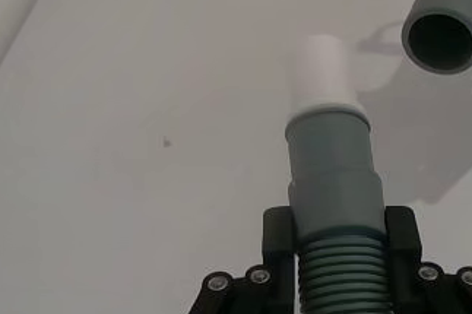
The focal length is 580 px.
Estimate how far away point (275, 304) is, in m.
0.143
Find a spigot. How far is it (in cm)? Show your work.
Pixel: (323, 72)
Edge pixels: (291, 77), (348, 74)
Apparent size = √((348 - 291)² + (77 - 74)²) = 57 px
True size ≈ 1.7 cm
Distance = focal length · true size / apparent size = 580 · 1.7 / 57 = 17.3 cm
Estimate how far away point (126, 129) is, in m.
0.354
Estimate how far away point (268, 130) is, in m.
0.343
